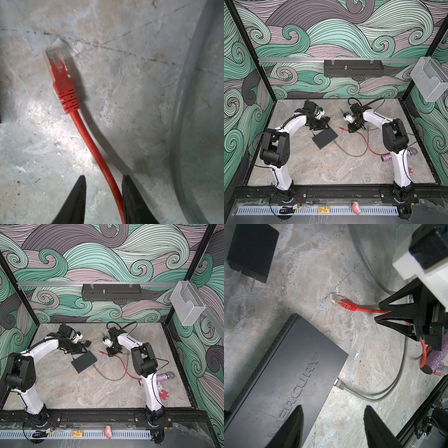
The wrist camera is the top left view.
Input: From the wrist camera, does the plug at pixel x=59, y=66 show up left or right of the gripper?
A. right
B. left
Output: B.
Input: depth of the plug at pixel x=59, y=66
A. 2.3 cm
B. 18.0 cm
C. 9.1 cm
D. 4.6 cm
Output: C.
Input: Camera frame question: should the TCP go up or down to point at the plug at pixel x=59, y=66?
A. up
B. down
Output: A.
